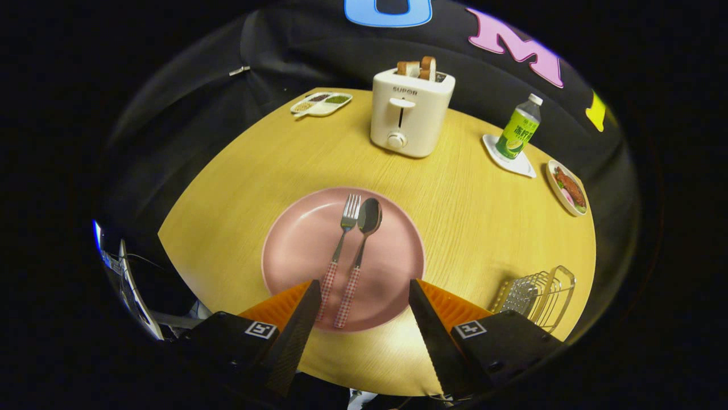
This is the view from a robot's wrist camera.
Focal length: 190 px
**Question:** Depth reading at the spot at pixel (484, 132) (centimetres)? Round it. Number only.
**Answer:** 42

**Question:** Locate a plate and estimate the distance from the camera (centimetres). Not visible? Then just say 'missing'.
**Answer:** (296, 245), 23cm

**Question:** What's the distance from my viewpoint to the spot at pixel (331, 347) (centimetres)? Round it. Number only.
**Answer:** 16

